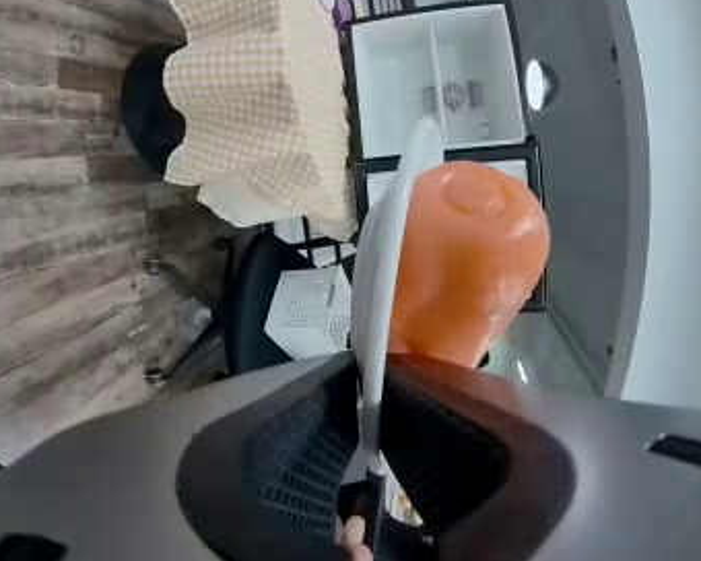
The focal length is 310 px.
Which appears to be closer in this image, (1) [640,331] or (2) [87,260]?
(2) [87,260]

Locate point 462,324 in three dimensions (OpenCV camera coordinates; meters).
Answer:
(0.040, 0.017, 0.111)

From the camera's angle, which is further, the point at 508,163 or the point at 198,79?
the point at 508,163

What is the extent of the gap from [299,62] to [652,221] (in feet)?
5.76

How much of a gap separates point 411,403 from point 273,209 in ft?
1.96

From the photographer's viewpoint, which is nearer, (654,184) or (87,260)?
(87,260)

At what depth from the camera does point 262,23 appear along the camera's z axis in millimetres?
384

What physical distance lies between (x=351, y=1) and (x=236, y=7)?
20.03 inches

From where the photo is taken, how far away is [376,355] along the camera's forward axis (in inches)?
4.11

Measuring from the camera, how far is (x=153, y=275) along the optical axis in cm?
96.6

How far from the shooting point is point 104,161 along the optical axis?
72.9 centimetres

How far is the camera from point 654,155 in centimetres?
103.1

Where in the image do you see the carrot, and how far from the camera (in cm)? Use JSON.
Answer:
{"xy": [464, 258], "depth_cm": 10.3}

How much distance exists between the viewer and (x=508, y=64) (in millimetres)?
574

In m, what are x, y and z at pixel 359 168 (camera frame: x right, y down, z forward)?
(0.019, -0.251, 0.667)

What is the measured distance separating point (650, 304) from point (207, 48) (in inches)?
84.51

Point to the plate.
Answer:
[386,250]

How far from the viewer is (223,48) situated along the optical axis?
39.7 cm

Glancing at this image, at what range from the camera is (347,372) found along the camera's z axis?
109 millimetres
